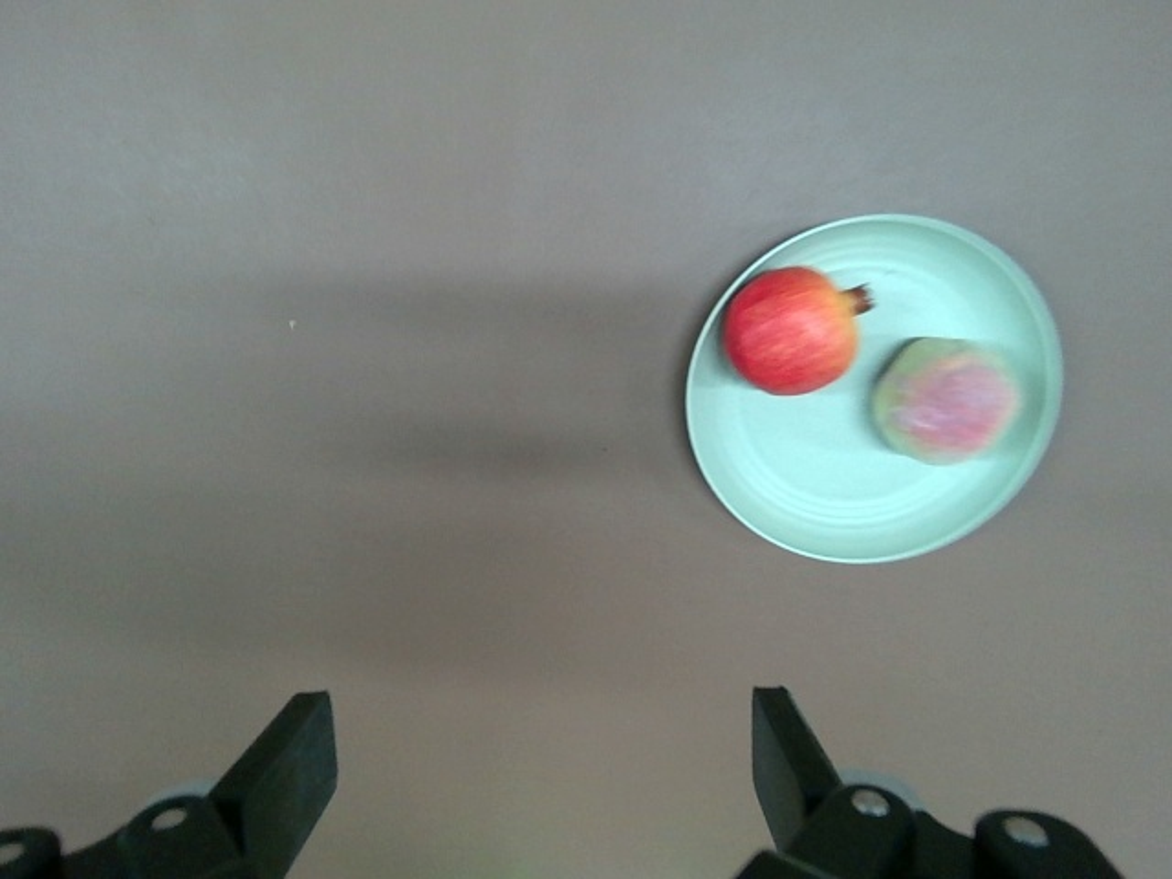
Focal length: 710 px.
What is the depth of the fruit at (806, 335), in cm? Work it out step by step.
Actual size: about 8.0 cm
Edges: (727, 309), (856, 352)
Size in the image = sqrt((856 - 727)^2 + (352 - 309)^2) = 136 px
Distance from the camera = focal length * actual size / size in the image = 710 * 8.0 / 136 = 41.8 cm
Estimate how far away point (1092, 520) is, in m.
0.474
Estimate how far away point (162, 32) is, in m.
0.468
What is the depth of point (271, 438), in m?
0.540
